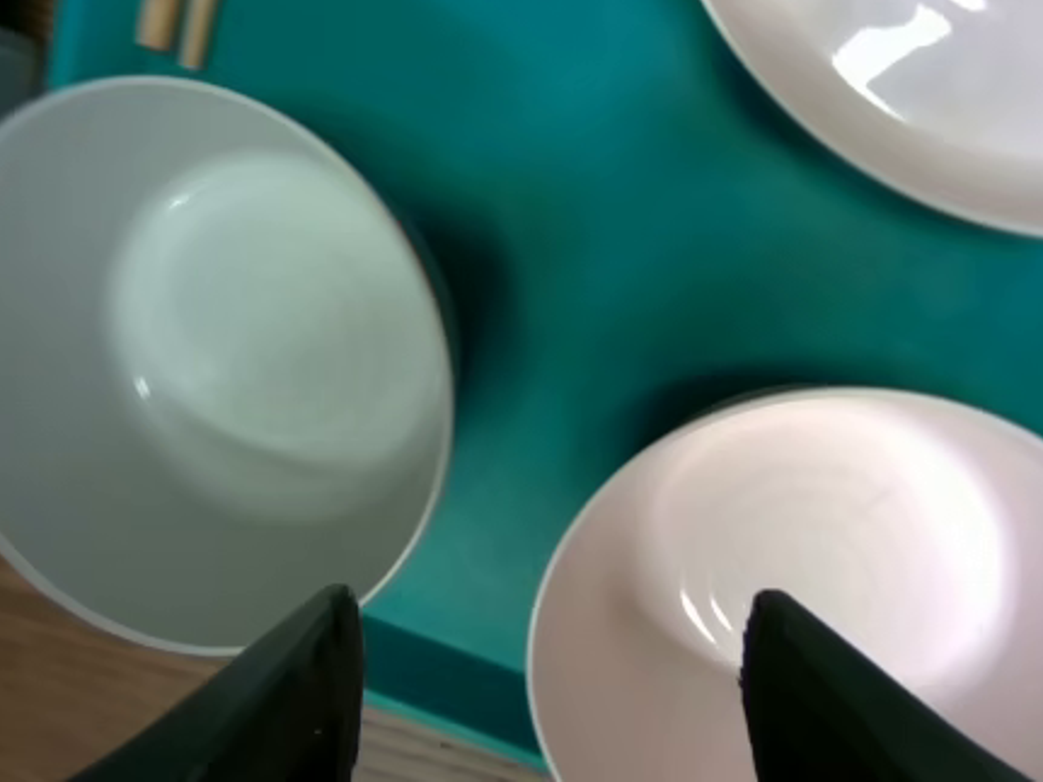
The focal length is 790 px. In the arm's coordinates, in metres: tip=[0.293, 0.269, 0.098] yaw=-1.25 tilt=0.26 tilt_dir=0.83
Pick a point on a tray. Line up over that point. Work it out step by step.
Tray: pixel (688, 265)
Going straight down, the gripper lands at: (606, 401)
Error right in the picture ≈ 0.019 m
Error up in the picture ≈ 0.035 m
Picture right, in the arm's axes = (cos(yaw), sin(yaw)) = (cos(-1.25), sin(-1.25)) = (0.315, -0.949)
Picture up, in the arm's axes = (-sin(yaw), cos(yaw)) = (0.949, 0.315)
Move = error right × picture right + error up × picture up = 0.019 × (0.315, -0.949) + 0.035 × (0.949, 0.315) = (0.039, -0.007) m
Target = tip + move = (0.293, 0.269) + (0.039, -0.007) = (0.332, 0.262) m
Length of the move = √(0.039² + (-0.007)²) = 0.040 m
Lined up before the move (within 0.02 m)? 0.040 ≥ 0.02, so no
